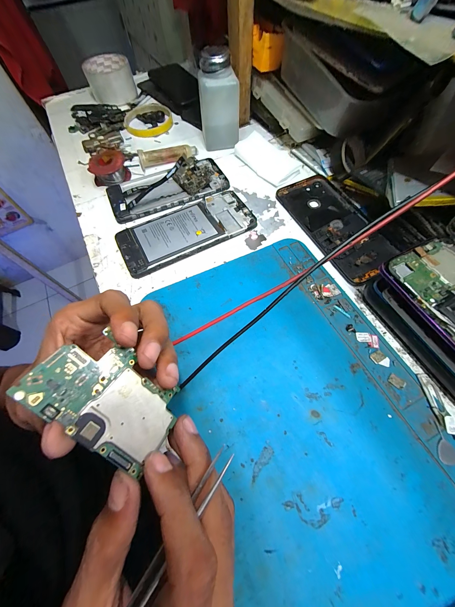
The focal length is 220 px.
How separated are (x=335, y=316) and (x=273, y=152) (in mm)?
277

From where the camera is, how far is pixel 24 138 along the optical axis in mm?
917

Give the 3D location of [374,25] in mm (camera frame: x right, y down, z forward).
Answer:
(120, -227, 182)

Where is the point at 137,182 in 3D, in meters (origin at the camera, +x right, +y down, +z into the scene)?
(-0.126, -0.168, 0.312)

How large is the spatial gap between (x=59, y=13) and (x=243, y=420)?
6.951 feet

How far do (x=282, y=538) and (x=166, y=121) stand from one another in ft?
1.810

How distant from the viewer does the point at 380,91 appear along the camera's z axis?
23.6cm

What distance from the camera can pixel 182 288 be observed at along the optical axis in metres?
0.237

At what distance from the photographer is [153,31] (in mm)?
567

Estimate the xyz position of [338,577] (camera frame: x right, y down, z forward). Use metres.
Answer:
(0.068, 0.167, 0.136)

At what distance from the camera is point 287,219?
0.918 feet

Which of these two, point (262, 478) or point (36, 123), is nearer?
point (262, 478)

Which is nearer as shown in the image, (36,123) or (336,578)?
(336,578)

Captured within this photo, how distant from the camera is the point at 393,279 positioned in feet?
0.584

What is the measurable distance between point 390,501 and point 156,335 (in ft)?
0.637

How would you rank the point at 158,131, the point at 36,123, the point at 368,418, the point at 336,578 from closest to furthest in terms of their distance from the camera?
the point at 336,578 < the point at 368,418 < the point at 158,131 < the point at 36,123

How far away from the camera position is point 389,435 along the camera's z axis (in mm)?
171

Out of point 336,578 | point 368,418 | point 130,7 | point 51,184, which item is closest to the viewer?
point 336,578

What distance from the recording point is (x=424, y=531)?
5.76 inches

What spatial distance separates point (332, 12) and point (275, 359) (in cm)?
32.8

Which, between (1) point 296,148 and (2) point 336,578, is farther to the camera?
(1) point 296,148

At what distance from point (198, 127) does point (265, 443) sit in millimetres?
486

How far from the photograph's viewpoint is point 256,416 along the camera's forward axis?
18.0cm
